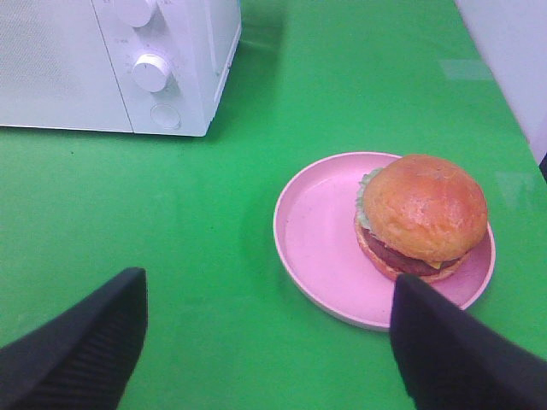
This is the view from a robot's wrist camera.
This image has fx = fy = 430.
The pink plate at pixel x=316, y=231 sits 443 mm from the camera.
From the lens, the burger at pixel x=423, y=216 is about 342 mm away.
In camera coordinates, the surface at x=486, y=65 has a depth of 664 mm.
The distance from the camera to the surface at x=497, y=221 is 455 mm.
In the comparison between the surface at x=228, y=229 and the surface at x=75, y=383, the closer to the camera is the surface at x=75, y=383.
The camera's distance to the surface at x=74, y=96 comes out to 502 mm.
